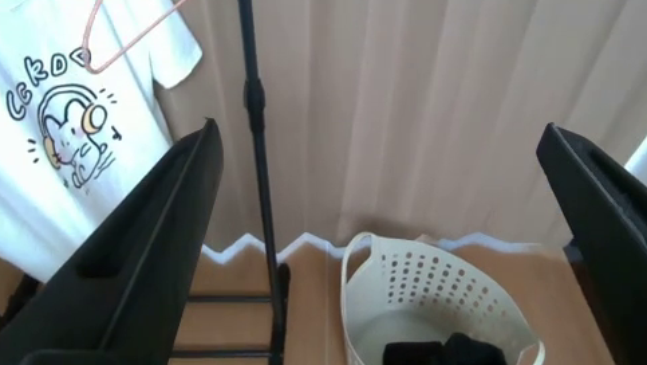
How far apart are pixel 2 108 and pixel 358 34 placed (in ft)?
2.03

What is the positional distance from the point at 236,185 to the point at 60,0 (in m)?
0.72

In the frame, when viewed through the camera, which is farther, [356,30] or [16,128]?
[356,30]

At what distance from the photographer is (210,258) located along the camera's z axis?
144.0 centimetres

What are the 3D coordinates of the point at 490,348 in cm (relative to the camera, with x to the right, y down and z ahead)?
(34.7, 34.1, 87.8)

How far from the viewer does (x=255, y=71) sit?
628 mm

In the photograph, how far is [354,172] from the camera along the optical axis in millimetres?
1177

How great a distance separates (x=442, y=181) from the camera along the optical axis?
1.21 meters

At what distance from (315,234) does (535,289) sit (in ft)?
2.40

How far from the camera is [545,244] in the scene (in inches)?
56.47

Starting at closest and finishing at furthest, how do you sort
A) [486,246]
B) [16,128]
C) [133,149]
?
1. [16,128]
2. [133,149]
3. [486,246]

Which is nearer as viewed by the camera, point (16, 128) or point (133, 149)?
point (16, 128)

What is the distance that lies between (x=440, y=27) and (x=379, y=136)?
31.9 cm

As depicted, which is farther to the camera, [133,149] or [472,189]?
[472,189]

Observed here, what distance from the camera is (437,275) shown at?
1.14 meters

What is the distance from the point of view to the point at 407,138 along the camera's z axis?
1088mm

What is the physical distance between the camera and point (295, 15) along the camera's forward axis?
34.30 inches

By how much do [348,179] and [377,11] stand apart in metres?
0.49

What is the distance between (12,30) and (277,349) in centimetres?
94.7

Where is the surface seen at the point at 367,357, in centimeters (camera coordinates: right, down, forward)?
(12.4, 47.9, 119.5)

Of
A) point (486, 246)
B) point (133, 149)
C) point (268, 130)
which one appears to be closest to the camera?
point (133, 149)

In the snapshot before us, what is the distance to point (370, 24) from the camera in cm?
85.4

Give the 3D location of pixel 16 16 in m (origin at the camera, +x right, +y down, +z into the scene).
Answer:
(-0.419, -0.227, 0.593)
